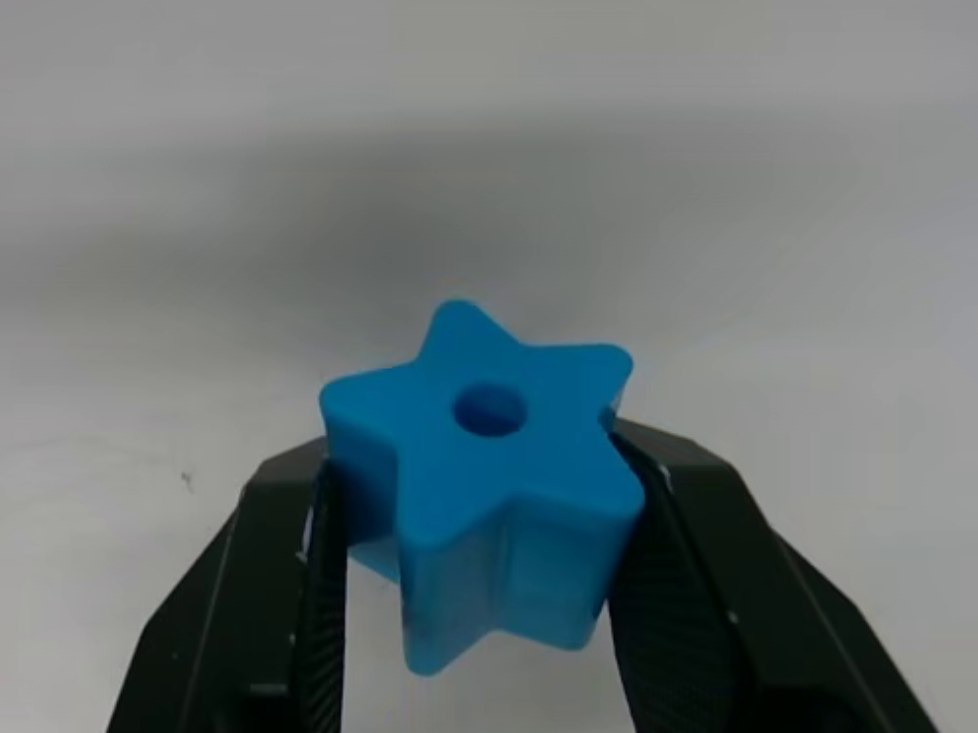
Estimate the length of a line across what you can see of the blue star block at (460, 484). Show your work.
Actual span: about 3.0 cm
Edge pixels: (347, 504), (619, 456)
Apparent span = sqrt((619 - 347)^2 + (504 - 456)^2) = 276 px
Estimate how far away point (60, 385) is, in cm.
11.1
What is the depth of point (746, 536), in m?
0.066
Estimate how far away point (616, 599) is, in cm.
8.3
